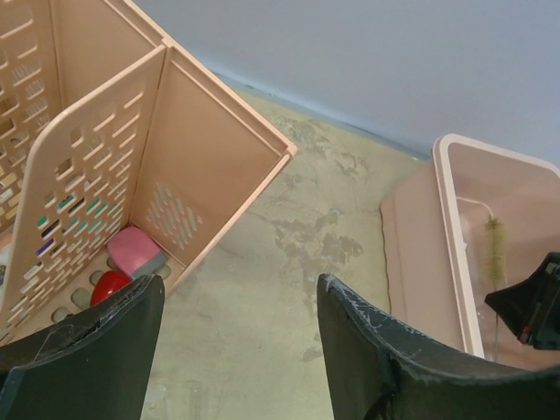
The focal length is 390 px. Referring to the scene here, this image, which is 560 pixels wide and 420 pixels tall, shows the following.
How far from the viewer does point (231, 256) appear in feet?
1.486

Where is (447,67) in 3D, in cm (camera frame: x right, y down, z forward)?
(21.3, -18.1, 51.1)

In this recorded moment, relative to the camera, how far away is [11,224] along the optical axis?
0.362 meters

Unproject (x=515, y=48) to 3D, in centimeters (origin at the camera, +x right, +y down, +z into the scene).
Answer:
(27.7, -19.0, 47.7)

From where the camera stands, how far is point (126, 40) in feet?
0.674

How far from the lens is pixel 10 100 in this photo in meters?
0.245

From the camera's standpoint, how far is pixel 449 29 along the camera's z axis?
463 millimetres

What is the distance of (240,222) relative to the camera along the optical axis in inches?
18.62

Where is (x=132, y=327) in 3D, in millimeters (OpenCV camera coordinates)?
(-42, 33, 108)

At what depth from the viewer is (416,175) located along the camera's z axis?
488 millimetres

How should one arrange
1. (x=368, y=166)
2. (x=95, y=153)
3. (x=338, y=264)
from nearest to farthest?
(x=95, y=153)
(x=338, y=264)
(x=368, y=166)

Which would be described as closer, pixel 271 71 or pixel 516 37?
pixel 516 37

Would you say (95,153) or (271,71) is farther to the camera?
(271,71)

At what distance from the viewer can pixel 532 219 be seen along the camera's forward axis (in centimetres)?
54.6

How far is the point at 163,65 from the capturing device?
0.649 feet

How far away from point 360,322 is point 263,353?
0.357m

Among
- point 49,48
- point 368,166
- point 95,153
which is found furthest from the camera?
point 368,166

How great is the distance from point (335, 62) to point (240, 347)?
14.71 inches

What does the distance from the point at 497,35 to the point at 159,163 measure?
0.418m

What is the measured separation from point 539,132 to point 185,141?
57.9cm

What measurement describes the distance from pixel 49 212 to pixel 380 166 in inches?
19.17

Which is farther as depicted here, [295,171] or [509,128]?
[509,128]

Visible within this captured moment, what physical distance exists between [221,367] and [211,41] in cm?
39.8
